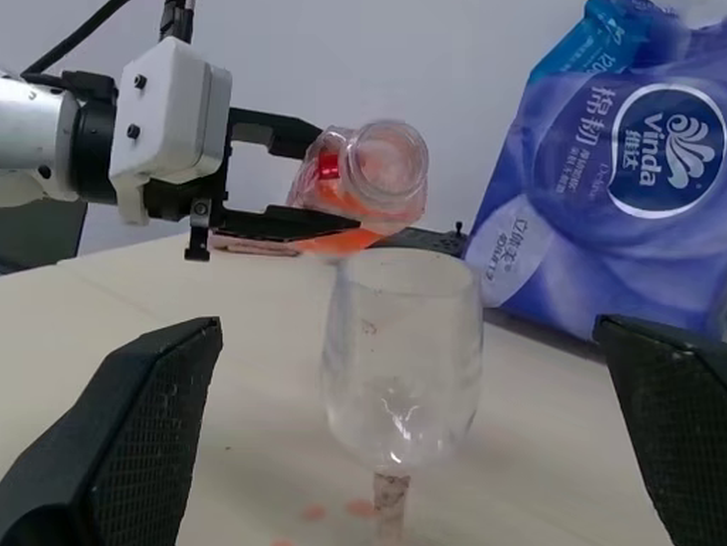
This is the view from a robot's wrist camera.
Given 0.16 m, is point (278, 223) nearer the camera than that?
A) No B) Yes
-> A)
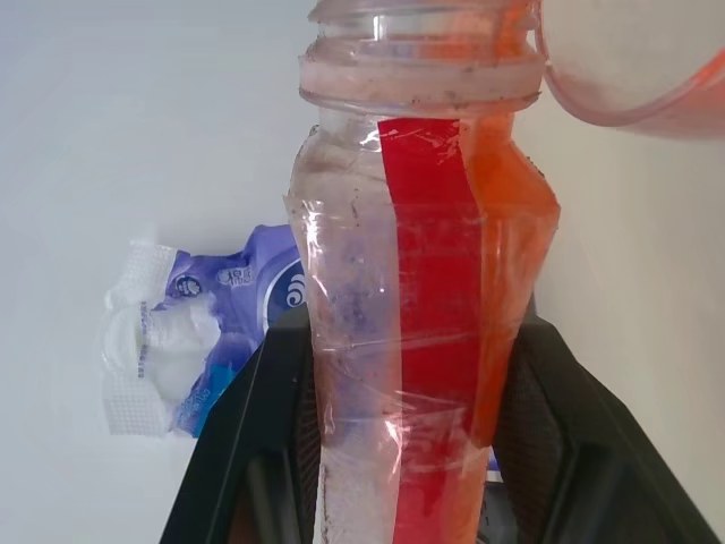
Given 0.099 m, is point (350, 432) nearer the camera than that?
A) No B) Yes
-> B)
